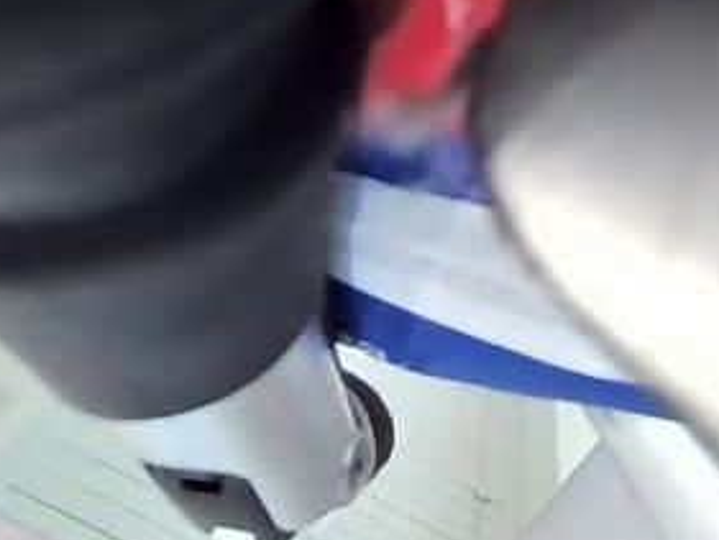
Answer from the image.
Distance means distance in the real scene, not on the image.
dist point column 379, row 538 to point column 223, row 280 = 27in
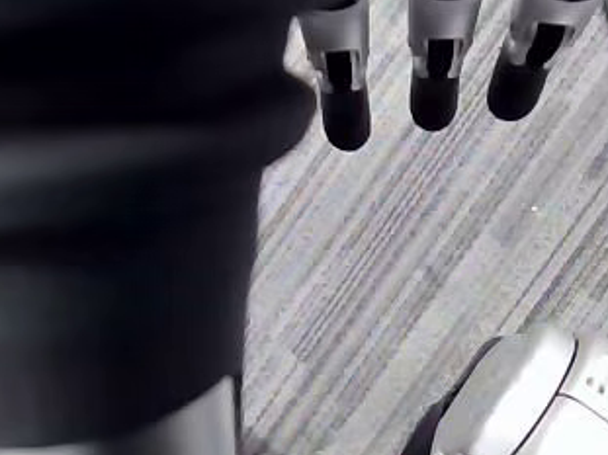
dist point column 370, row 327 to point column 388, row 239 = 4in
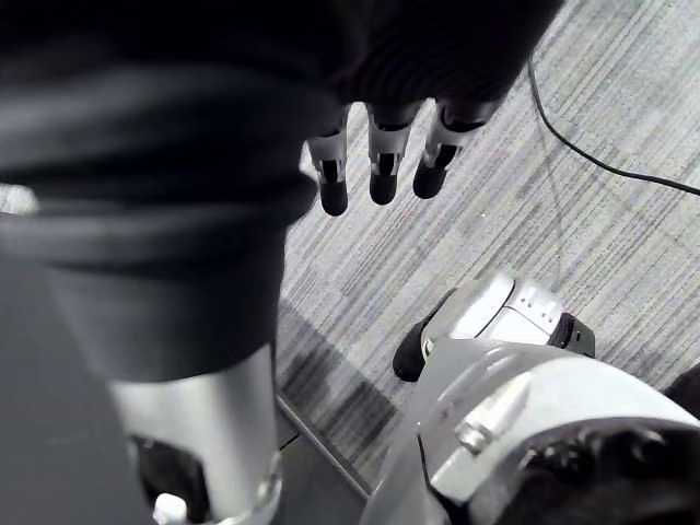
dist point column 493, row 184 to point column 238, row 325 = 23in
